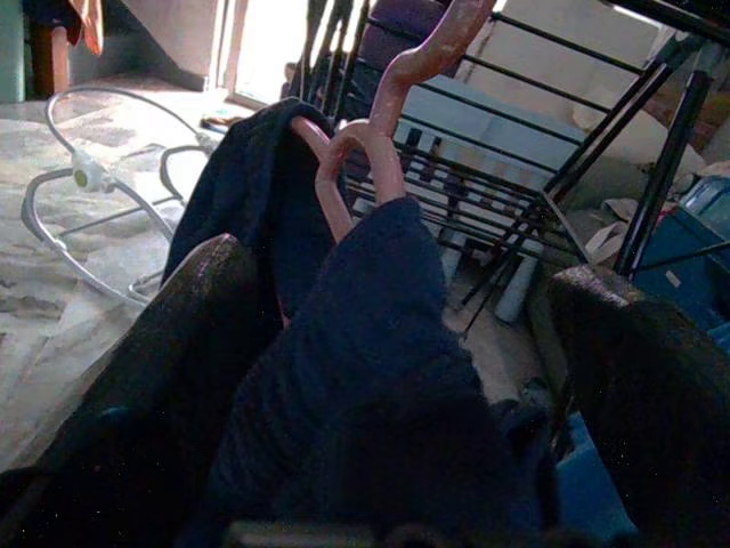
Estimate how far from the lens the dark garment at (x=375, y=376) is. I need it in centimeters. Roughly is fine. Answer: 8
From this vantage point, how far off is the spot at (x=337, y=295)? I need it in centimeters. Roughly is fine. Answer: 9
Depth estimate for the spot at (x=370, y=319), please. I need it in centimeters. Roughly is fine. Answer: 9
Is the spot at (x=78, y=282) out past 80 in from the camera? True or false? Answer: False
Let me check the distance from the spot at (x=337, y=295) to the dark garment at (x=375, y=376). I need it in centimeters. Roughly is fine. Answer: 2
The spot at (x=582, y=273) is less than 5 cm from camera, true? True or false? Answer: False
